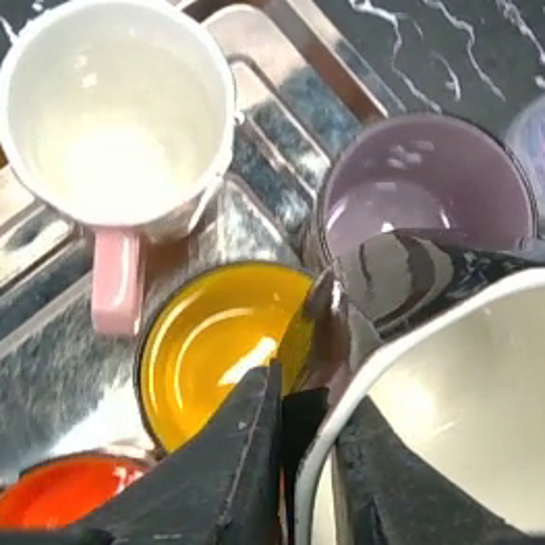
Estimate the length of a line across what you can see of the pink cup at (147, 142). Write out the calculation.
Real size ≈ 7.7 cm
Opposite edges: (39, 200), (235, 96)
Size in pixels = √((235 − 39)² + (200 − 96)²) = 222 px
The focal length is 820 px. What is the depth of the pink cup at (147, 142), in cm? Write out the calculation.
Depth = focal length × real size ÷ size in pixels = 820 × 7.7 ÷ 222 = 28.4 cm
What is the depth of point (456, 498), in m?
0.09
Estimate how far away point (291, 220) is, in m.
0.40
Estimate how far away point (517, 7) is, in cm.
43.3
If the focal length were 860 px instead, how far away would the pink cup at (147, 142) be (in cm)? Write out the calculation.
Depth = focal length × real size ÷ size in pixels = 860 × 7.7 ÷ 222 = 29.8 cm
